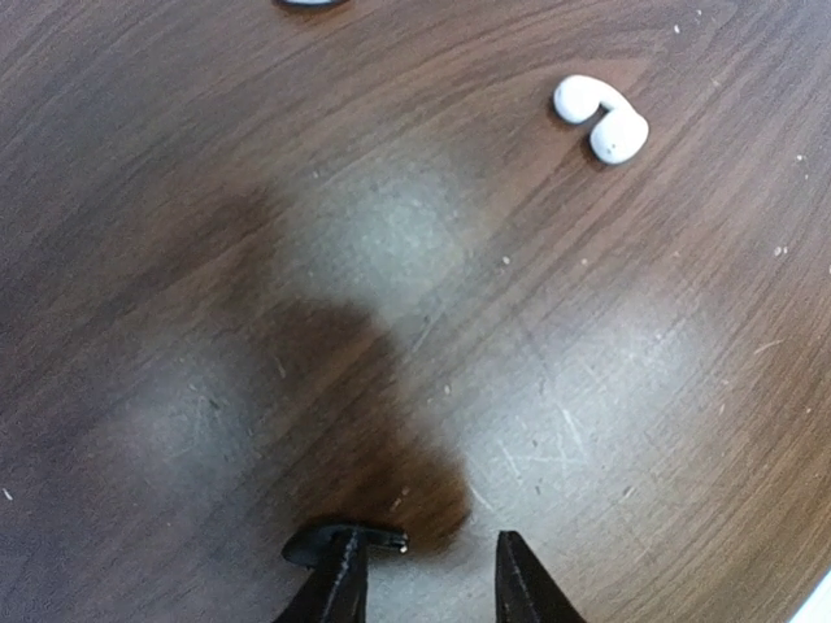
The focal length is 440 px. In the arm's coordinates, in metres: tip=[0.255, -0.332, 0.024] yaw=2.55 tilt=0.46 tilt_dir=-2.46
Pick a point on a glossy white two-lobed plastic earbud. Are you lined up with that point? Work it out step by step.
Glossy white two-lobed plastic earbud: pixel (618, 136)
Going straight down, the gripper lands at: (422, 525)
Offset right in the picture ≈ 0.050 m
Offset up in the picture ≈ 0.103 m
Picture right, in the arm's axes = (cos(yaw), sin(yaw)) = (cos(2.55), sin(2.55)) = (-0.830, 0.558)
Picture up, in the arm's axes = (-sin(yaw), cos(yaw)) = (-0.558, -0.830)
Move = offset right * picture right + offset up * picture up = 0.050 * (-0.830, 0.558) + 0.103 * (-0.558, -0.830) = (-0.099, -0.058) m
New position = tip + move = (0.255, -0.332) + (-0.099, -0.058) = (0.156, -0.390) m
Length of the move = sqrt((-0.099)^2 + (-0.058)^2) = 0.115 m
Lined up (within 0.02 m)? 0.115 >= 0.02, so no
